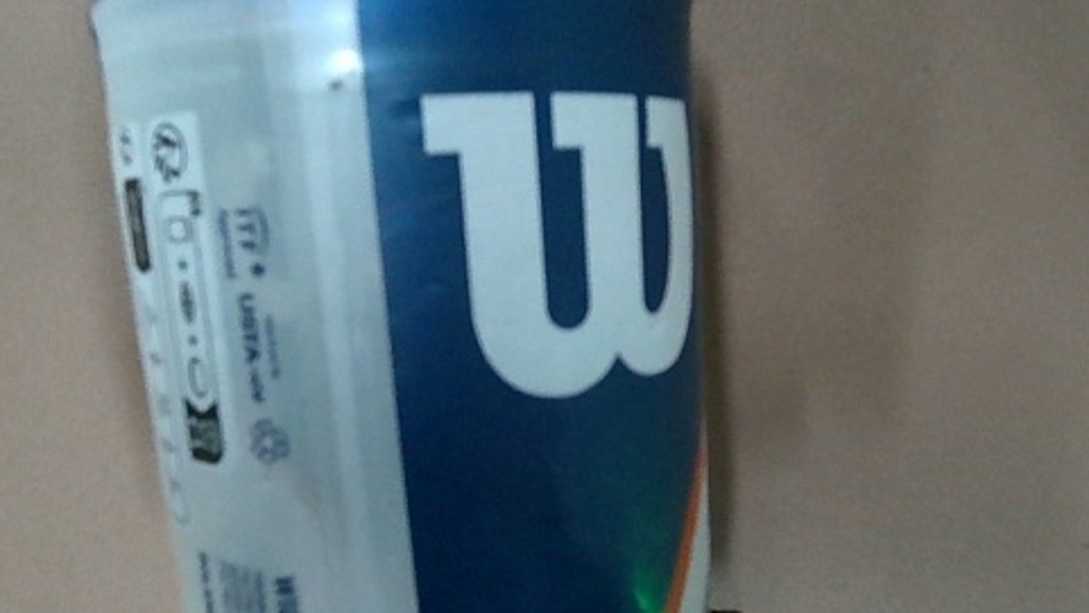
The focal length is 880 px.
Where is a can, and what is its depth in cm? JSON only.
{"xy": [399, 89], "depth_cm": 8.3}
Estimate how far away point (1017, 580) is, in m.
0.167
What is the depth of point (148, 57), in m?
0.087
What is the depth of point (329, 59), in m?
0.082
